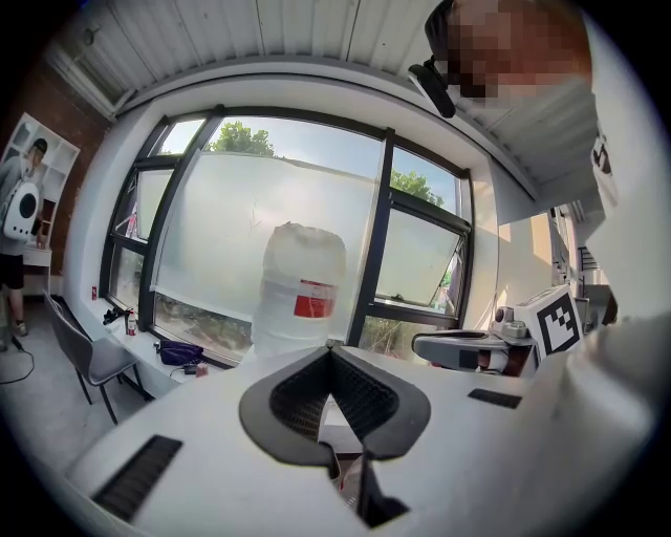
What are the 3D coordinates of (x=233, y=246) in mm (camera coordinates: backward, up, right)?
(-1018, 152, -717)

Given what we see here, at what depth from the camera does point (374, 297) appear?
1.01 m

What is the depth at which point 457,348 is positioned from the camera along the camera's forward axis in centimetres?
12.7

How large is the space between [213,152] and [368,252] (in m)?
1.61

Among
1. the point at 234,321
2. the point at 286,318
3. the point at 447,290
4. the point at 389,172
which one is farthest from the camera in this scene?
the point at 447,290

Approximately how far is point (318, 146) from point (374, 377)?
1.52m

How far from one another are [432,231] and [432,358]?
52.41 inches

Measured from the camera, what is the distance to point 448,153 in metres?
1.17

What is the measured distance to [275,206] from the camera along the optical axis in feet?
3.49

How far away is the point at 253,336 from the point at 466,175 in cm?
218.2

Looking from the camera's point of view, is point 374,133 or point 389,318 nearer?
point 389,318

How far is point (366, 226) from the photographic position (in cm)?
112.2

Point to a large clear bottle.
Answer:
(298, 294)

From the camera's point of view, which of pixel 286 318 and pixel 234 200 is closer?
pixel 286 318

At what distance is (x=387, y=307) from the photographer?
103.5 centimetres

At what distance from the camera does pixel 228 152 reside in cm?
103.8

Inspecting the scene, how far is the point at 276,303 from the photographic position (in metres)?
0.40

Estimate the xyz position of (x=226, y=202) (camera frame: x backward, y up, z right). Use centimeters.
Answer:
(-102.6, 50.0, -81.4)
